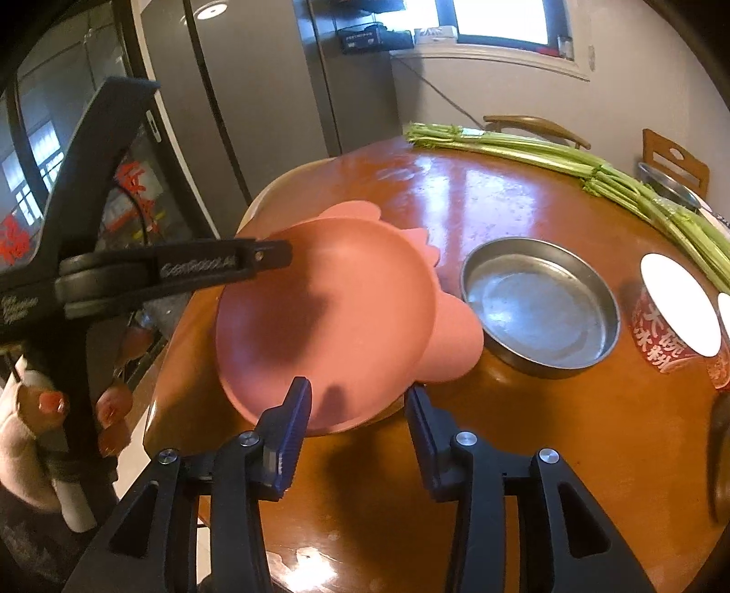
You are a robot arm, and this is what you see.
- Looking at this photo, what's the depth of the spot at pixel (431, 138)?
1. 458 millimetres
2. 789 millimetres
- 1
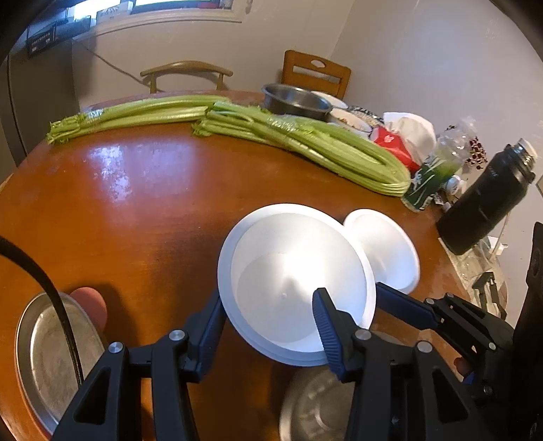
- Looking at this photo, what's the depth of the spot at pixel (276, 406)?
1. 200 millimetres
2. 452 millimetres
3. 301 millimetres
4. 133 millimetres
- 4
